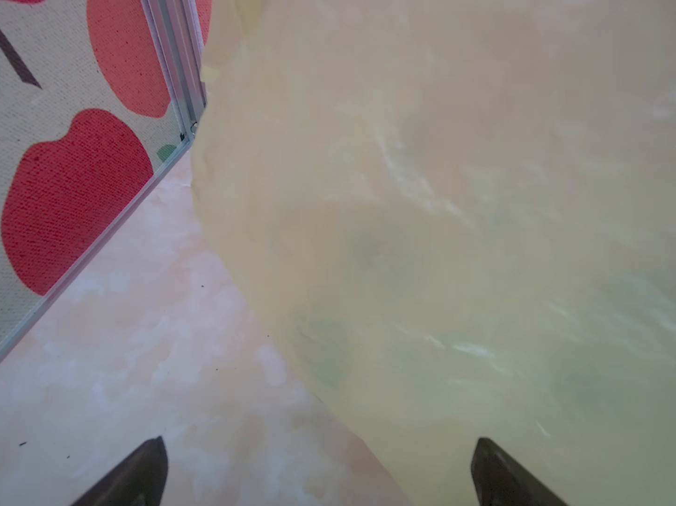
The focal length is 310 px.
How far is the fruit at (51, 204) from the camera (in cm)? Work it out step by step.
Actual size ≈ 16.3 cm
Endpoints: (7, 254), (125, 124)
Size in the image = √((125 - 7)² + (254 - 124)²) = 176 px
Distance = focal length × actual size / size in the image = 310 × 16.3 / 176 = 28.7 cm
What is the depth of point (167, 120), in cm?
40.0
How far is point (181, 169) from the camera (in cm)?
31.2
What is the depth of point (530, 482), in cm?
7.3
